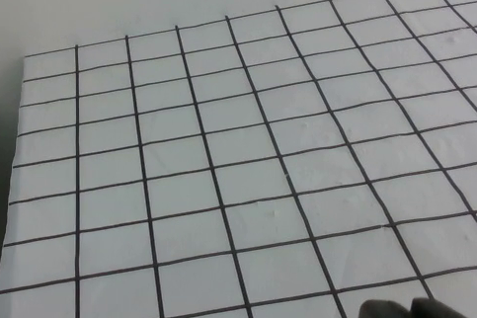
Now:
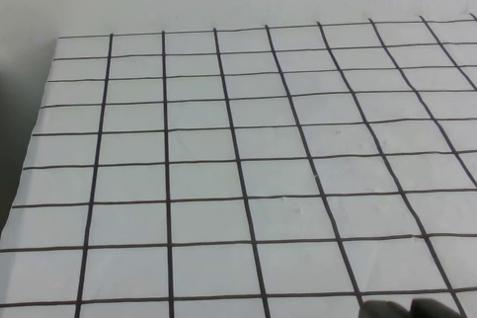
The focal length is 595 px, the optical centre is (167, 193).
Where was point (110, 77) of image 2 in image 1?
[80, 94]
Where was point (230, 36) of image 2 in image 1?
[192, 32]
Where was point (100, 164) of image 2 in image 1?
[81, 189]
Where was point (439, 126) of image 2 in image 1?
[401, 106]
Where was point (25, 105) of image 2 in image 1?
[3, 124]
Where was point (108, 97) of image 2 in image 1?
[80, 116]
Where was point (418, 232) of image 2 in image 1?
[386, 221]
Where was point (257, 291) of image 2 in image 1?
[241, 302]
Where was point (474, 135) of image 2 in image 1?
[434, 111]
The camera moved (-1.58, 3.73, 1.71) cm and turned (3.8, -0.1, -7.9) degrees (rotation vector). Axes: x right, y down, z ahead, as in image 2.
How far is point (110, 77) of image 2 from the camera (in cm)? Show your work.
Same point in image 1: (80, 94)
Lens distortion: small
Corrected for the turn = (80, 94) rotated by (-3.8, 0.1, 7.9) degrees = (93, 123)
Parallax in y = 123 − 77 = 46 px
Pixels from centre = 123 − 193 = -70 px
Depth = (focal length × move down − pixels from centre × move ahead) ÷ parallax = (595 × 3.73 − (-70) × 1.71) ÷ 46 = (2219.35 − (-119.7)) ÷ 46 = 2339.05 ÷ 46 = 50.8 cm
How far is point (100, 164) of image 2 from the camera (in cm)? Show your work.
Same point in image 1: (81, 189)
Lens distortion: small
Corrected for the turn = (81, 189) rotated by (-3.8, 0.1, 7.9) degrees = (81, 217)
Parallax in y = 217 − 164 = 53 px
Pixels from centre = 217 − 193 = 24 px
Depth = (focal length × move down − pixels from centre × move ahead) ÷ parallax = (595 × 3.73 − 24 × 1.71) ÷ 53 = (2219.35 − 41.04) ÷ 53 = 2178.31 ÷ 53 = 41.1 cm
